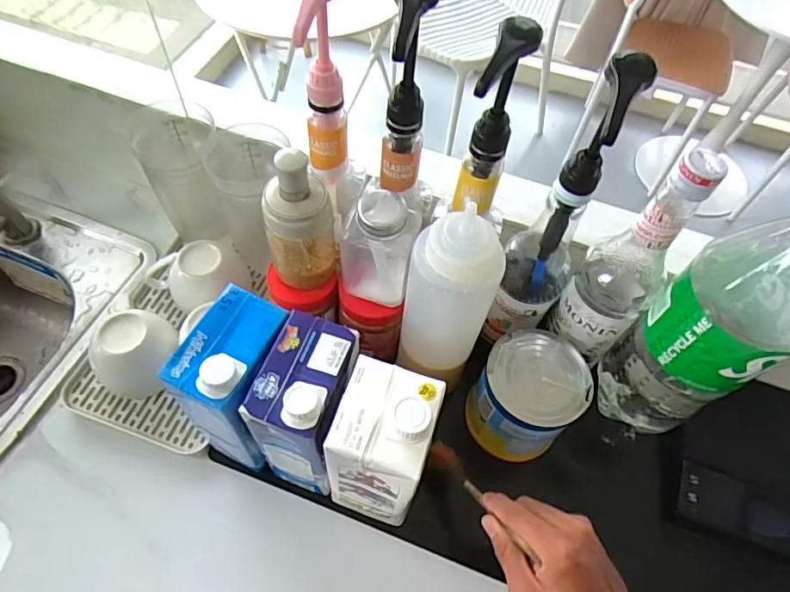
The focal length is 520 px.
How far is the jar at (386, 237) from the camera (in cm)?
48.0
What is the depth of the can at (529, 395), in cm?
53.4
